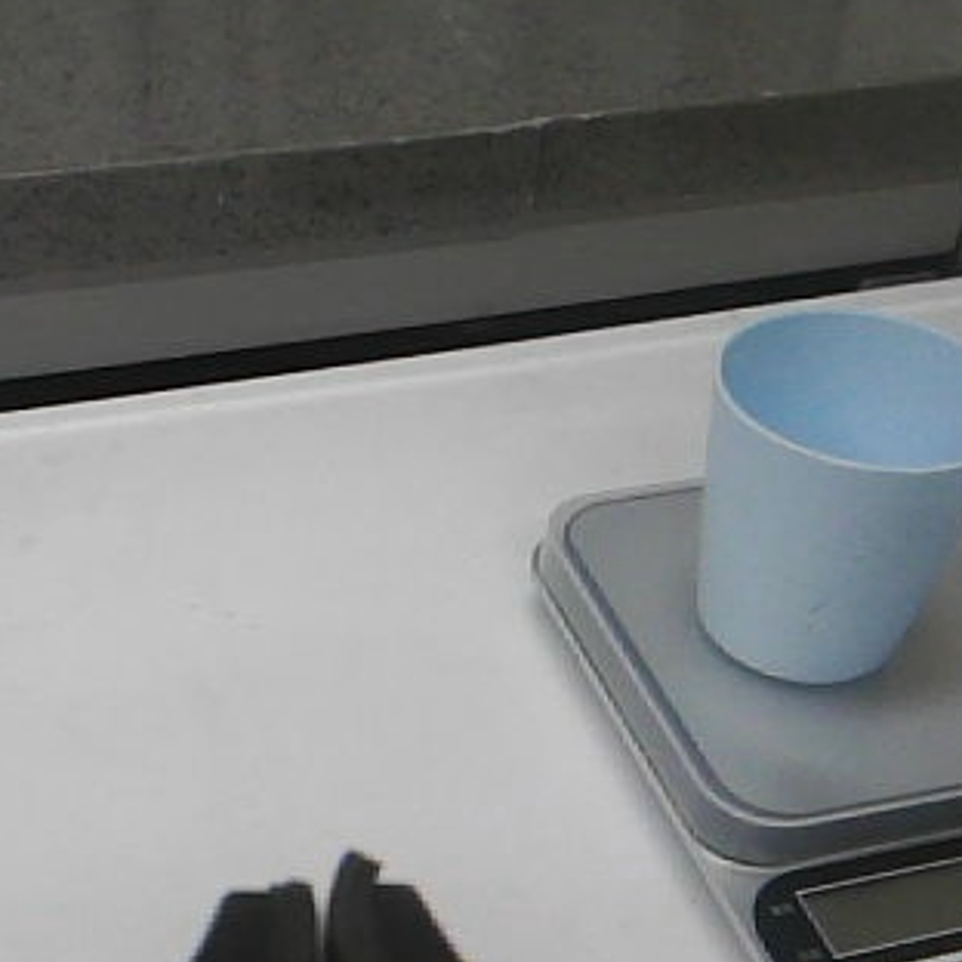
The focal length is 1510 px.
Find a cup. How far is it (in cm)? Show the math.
Location: (858, 436)
Edges: (829, 683), (875, 316)
Size in pixels = sqrt((875 - 829)**2 + (683 - 316)**2) = 370 px
Physical size ~ 10.1 cm
Distance from the camera = focal length * physical size / size in pixels = 1510 * 10.1 / 370 = 41.2 cm
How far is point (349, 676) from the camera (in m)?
0.480
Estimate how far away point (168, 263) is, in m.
0.569
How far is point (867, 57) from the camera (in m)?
0.621
